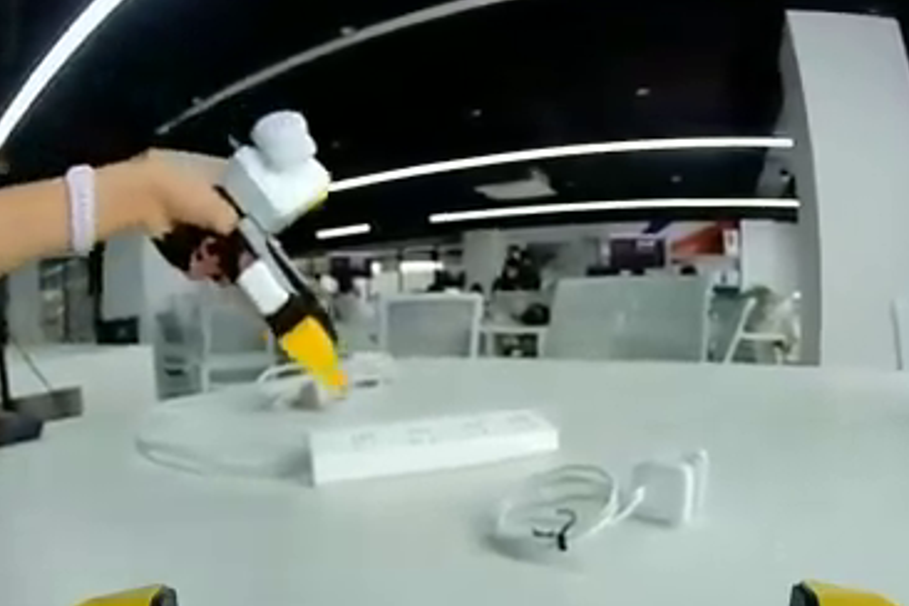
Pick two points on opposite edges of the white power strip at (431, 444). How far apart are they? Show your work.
Real size ≈ 19.6 cm
Endpoints: (312, 458), (556, 430)
Apparent size = √((556 − 312)² + (458 − 430)²) = 246 px
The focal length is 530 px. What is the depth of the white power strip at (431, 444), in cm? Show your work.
Depth = focal length × real size ÷ apparent size = 530 × 19.6 ÷ 246 = 42.2 cm
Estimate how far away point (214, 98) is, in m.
3.243
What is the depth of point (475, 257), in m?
5.241
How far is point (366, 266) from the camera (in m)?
5.263
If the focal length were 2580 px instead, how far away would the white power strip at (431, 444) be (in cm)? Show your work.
Depth = focal length × real size ÷ apparent size = 2580 × 19.6 ÷ 246 = 205.6 cm
